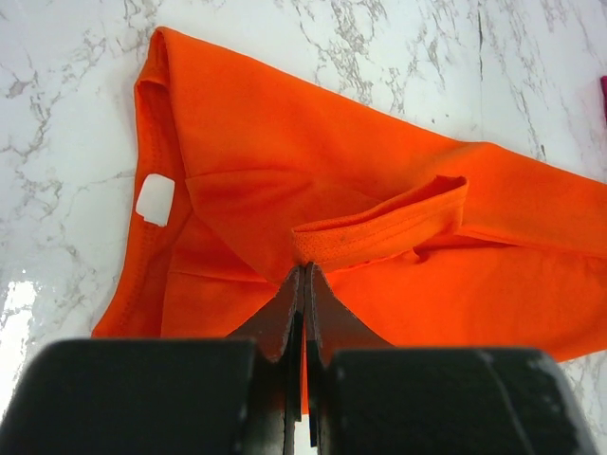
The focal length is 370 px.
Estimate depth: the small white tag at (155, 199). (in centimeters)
~20.3 centimeters

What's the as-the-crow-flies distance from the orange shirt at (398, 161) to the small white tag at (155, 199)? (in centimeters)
~18.2 centimeters

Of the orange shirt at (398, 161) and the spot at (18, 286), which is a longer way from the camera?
the orange shirt at (398, 161)

